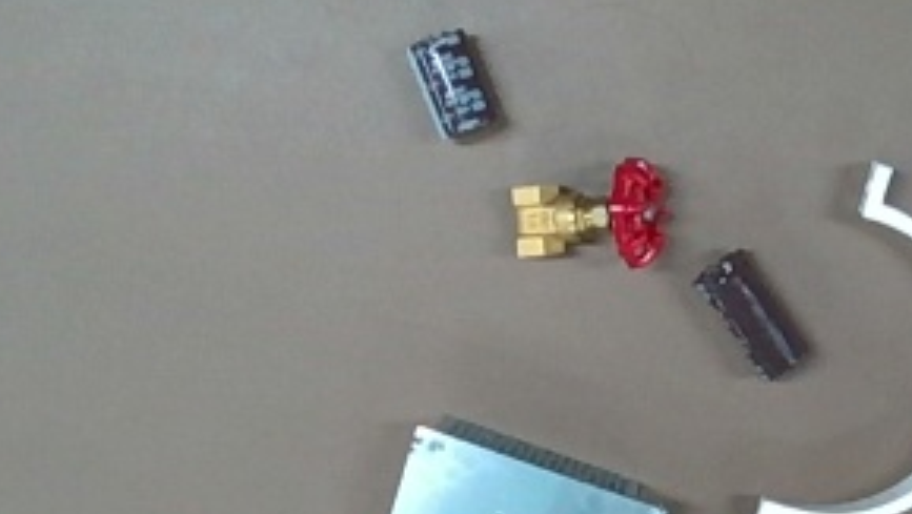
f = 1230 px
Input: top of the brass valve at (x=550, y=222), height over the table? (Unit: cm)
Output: about 2.4 cm
